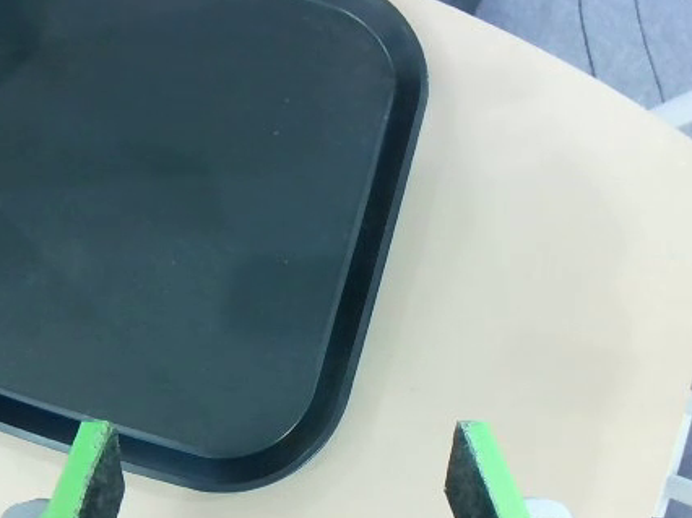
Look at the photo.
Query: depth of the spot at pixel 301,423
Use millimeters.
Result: 273 mm.
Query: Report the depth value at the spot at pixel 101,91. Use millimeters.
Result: 268 mm, roughly.
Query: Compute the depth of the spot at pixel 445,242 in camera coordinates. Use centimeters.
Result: The camera is 30.4 cm from the spot at pixel 445,242.
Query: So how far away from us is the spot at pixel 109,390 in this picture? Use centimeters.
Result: About 25.6 cm from the camera.
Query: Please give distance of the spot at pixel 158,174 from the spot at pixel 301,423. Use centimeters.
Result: roughly 13.8 cm
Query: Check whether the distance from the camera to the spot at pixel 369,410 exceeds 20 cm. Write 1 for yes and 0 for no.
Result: 1
